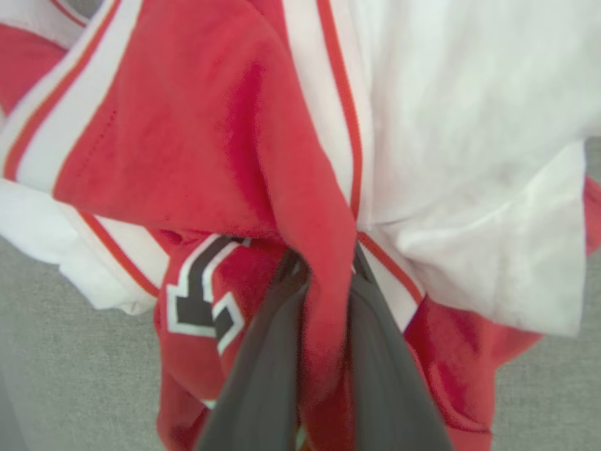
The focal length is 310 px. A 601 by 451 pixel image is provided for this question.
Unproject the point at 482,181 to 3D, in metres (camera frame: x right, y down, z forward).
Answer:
(0.055, -0.013, 0.089)

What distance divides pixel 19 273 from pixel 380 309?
0.180m

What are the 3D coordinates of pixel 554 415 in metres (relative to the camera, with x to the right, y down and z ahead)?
(0.098, 0.073, 0.111)

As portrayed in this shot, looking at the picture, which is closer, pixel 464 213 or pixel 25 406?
pixel 464 213

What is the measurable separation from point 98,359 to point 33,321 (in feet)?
0.141

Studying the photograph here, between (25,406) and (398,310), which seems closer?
(398,310)

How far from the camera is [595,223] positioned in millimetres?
90

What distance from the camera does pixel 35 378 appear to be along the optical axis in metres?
0.162

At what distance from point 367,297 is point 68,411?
178mm

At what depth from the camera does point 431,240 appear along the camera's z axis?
0.306ft

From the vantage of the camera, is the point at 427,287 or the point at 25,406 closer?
the point at 427,287

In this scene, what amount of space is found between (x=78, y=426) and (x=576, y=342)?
0.230 m

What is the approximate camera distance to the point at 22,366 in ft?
0.537

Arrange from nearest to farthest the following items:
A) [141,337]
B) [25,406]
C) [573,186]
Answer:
[573,186] < [141,337] < [25,406]

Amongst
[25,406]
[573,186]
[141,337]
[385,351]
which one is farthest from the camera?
[25,406]

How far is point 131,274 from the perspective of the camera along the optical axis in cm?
11.5

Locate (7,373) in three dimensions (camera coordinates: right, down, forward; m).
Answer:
(-0.162, 0.082, 0.168)

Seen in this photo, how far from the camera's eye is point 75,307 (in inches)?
5.78

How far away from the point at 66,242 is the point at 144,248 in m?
0.036

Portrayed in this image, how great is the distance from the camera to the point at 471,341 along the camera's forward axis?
97 millimetres

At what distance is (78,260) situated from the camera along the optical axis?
12.0cm

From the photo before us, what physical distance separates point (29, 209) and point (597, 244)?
207 mm

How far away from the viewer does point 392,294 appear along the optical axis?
3.93 inches
